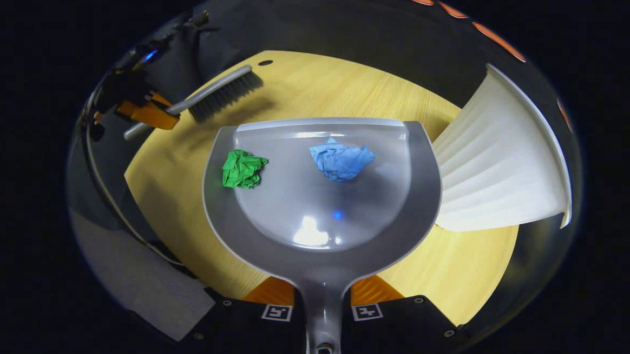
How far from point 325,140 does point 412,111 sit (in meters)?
0.367

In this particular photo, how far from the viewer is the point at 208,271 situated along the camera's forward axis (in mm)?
234

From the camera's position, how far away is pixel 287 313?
2.30 inches

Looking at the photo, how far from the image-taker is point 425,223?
0.115 meters

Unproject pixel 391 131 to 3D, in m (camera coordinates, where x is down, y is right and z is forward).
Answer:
(-0.057, 0.082, 0.170)

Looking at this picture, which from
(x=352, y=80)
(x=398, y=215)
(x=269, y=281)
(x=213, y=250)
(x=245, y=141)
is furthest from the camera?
(x=352, y=80)

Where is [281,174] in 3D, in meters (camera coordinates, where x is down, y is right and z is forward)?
(-0.003, -0.034, 0.171)

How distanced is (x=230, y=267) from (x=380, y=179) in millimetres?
291

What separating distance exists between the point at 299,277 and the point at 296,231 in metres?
0.056

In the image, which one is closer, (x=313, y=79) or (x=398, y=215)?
(x=398, y=215)

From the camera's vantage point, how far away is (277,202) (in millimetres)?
163

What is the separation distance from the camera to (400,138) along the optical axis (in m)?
0.171

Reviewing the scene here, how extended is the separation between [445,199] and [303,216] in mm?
208

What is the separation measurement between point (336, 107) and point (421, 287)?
0.474 meters

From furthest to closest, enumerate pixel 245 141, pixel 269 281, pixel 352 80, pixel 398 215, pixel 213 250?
pixel 352 80
pixel 213 250
pixel 245 141
pixel 398 215
pixel 269 281

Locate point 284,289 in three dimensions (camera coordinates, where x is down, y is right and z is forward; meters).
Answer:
(0.083, -0.021, 0.089)

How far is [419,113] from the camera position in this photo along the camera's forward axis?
38.4 cm

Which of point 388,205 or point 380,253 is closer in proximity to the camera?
point 380,253

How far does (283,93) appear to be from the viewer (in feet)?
1.353

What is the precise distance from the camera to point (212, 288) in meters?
0.219

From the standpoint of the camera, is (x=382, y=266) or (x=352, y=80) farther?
(x=352, y=80)

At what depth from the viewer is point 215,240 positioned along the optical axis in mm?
262

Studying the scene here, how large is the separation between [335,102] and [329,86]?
8.8cm
